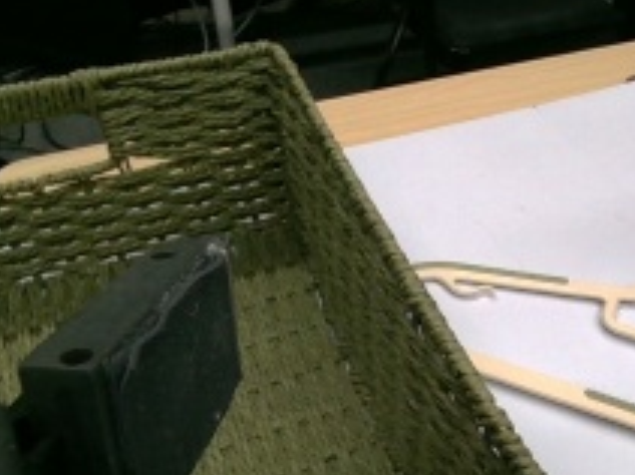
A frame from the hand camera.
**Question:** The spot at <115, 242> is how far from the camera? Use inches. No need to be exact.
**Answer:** approximately 15 in

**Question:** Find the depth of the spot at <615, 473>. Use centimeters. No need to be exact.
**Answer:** approximately 27 cm

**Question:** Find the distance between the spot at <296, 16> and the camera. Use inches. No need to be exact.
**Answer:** approximately 81 in

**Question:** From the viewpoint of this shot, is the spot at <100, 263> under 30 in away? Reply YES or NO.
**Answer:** YES

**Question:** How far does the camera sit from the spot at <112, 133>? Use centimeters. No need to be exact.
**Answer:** approximately 34 cm

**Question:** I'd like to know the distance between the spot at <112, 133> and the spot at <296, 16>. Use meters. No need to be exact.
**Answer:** approximately 1.83 m

